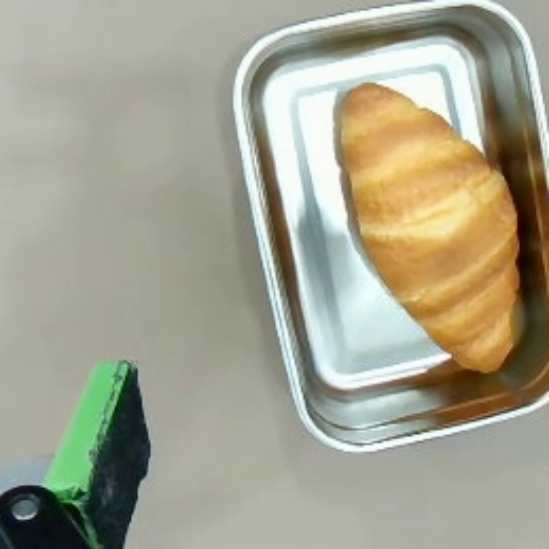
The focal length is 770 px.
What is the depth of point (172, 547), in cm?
37.4
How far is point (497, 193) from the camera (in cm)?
32.9
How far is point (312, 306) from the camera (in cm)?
36.7
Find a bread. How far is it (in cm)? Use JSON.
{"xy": [433, 206], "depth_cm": 32.0}
